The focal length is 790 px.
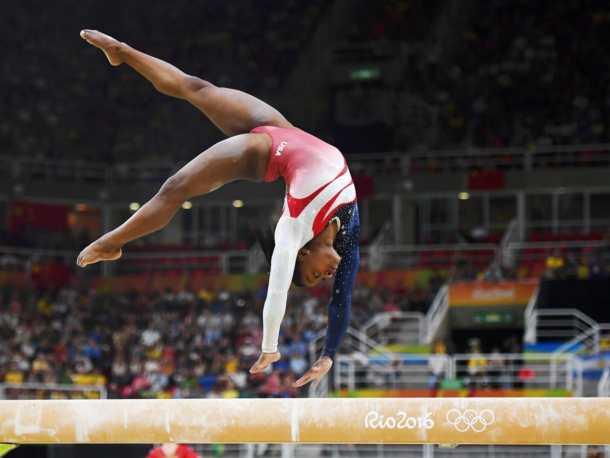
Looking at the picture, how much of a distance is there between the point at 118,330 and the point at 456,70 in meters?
12.5

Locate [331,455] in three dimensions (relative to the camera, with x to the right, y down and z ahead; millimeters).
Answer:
(429, 3668, 12873)

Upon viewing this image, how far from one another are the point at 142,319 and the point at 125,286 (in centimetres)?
341

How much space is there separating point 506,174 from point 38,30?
1529cm

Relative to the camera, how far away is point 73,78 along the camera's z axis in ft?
82.7

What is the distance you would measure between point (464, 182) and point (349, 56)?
572 cm

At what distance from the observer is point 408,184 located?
70.4 feet

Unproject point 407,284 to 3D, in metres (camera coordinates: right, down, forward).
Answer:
(2.48, 1.34, 19.13)

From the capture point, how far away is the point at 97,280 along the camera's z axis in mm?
21936

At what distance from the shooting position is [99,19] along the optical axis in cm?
2600

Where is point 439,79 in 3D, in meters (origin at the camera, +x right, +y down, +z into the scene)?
(4.06, -4.52, 24.03)

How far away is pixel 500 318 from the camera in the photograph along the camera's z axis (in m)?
17.4

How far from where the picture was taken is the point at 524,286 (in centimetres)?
1695

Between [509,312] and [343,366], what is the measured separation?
400 centimetres

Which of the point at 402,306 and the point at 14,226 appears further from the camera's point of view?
the point at 14,226

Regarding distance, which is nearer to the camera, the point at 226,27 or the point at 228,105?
the point at 228,105

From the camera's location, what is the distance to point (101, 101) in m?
25.4

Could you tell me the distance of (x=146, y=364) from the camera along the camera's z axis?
15.8 m

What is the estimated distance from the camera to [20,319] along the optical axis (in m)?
18.3

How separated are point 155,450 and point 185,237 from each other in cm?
1882

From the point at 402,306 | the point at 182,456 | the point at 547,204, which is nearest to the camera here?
the point at 182,456

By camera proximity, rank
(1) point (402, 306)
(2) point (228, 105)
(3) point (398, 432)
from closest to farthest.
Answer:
(3) point (398, 432) → (2) point (228, 105) → (1) point (402, 306)

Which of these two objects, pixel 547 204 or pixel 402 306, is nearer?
pixel 402 306
